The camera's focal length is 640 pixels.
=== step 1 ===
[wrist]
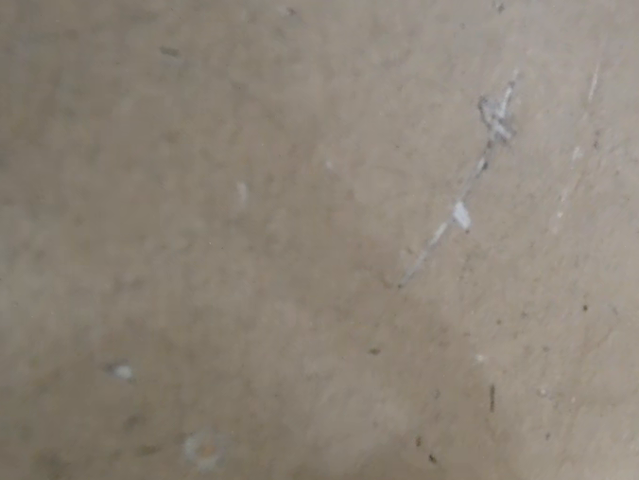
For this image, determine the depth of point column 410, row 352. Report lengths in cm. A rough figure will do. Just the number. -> 9
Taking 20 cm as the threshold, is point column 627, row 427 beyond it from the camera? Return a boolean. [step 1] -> False
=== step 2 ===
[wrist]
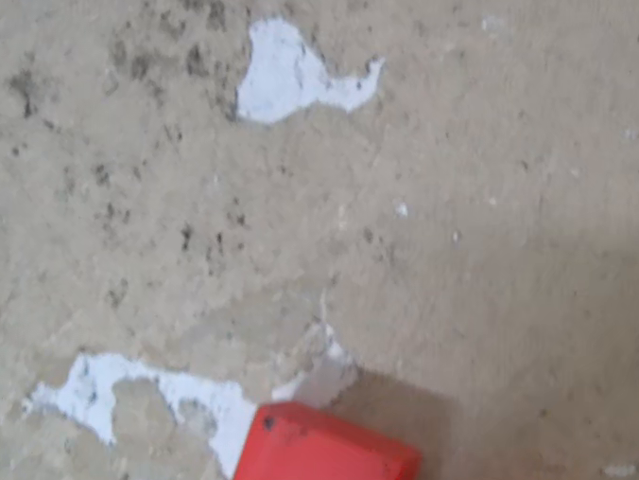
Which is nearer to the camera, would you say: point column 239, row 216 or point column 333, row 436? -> point column 333, row 436
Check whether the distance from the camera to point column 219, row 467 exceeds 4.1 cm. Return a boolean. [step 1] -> True
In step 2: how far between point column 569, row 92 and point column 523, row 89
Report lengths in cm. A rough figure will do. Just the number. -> 1
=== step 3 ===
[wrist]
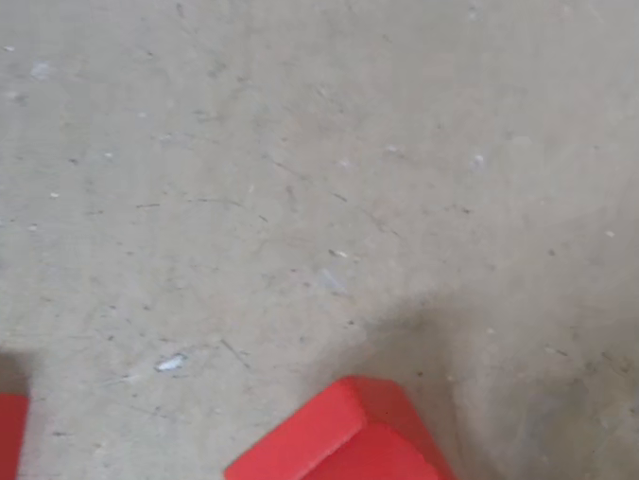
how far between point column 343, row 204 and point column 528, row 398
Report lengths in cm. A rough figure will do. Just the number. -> 6
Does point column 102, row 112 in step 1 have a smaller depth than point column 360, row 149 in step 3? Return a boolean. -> True
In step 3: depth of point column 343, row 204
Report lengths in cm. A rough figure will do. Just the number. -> 16
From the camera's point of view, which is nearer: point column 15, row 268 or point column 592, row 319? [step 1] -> point column 15, row 268
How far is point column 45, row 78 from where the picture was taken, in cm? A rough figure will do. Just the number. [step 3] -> 21
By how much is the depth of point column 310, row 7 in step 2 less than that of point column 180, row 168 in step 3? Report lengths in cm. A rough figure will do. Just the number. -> 4
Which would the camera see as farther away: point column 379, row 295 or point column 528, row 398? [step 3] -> point column 379, row 295
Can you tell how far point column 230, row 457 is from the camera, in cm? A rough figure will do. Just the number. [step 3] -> 16
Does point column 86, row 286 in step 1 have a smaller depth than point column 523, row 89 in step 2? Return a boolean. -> True
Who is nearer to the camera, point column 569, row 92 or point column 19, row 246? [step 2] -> point column 569, row 92
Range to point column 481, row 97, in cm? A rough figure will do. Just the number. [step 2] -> 13
